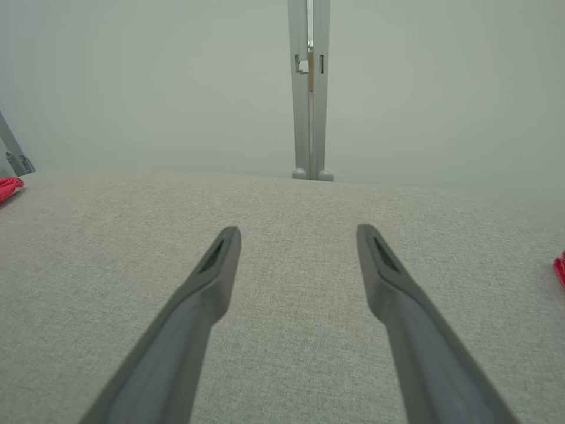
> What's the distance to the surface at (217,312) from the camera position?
8.4 centimeters.
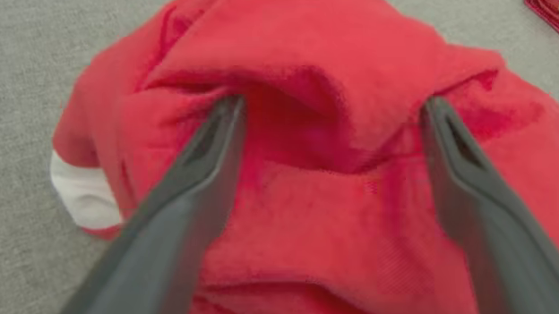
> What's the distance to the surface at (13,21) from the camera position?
22.8 centimeters.
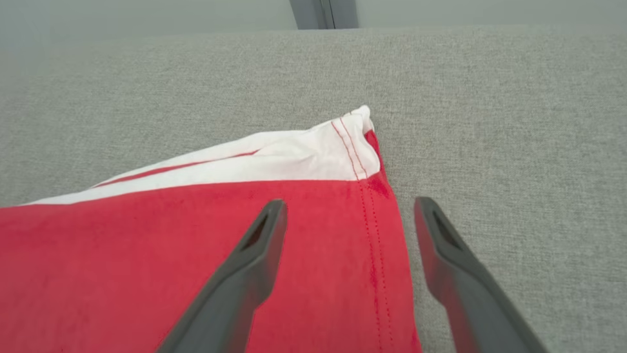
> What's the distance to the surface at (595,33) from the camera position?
21.2 centimeters.
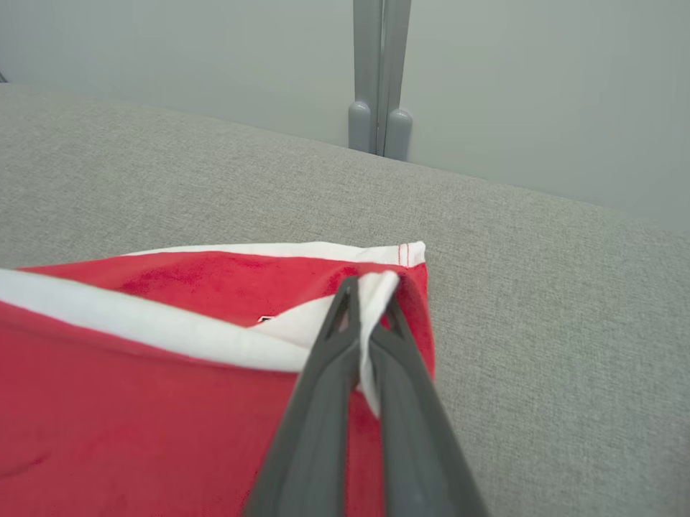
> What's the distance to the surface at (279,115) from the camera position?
66.0 centimeters.
